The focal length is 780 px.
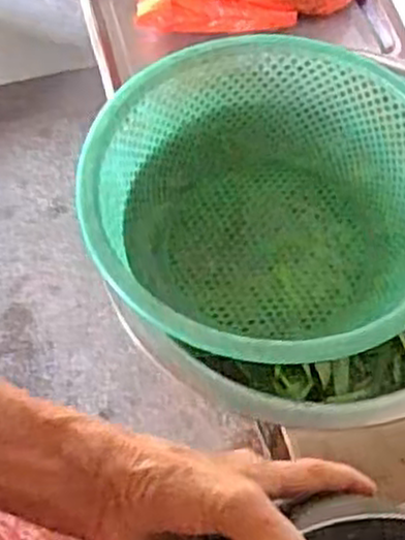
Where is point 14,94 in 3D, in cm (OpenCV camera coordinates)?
(-39.1, -36.9, 163.9)

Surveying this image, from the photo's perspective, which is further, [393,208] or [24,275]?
[24,275]

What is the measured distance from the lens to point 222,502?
1.179 ft

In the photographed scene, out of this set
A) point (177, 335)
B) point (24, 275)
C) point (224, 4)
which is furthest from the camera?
point (24, 275)

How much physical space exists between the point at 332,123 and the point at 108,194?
250 mm

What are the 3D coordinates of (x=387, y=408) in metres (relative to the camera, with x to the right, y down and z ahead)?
(0.156, 0.114, 0.668)

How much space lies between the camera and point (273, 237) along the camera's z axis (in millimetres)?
846

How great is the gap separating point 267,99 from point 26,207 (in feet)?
2.740

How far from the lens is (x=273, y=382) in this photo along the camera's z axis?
75.5 cm

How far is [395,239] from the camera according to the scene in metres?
0.790

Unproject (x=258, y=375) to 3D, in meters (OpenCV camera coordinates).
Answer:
(0.055, 0.097, 0.760)

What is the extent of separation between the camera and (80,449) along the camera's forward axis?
14.92 inches

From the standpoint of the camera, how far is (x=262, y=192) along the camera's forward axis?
85.1 cm

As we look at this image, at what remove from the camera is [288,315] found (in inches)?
30.14

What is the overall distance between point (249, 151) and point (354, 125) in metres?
0.118

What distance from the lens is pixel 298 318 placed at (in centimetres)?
76.0

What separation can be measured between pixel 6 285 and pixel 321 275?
816 millimetres

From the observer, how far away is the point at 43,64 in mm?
1710

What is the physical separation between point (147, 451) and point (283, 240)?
0.498 metres

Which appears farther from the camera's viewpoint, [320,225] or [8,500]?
[320,225]

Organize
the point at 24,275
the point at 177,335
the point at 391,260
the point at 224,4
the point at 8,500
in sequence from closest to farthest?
the point at 8,500 < the point at 177,335 < the point at 391,260 < the point at 224,4 < the point at 24,275

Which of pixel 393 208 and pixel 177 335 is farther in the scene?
pixel 393 208

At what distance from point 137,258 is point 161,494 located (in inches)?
17.40
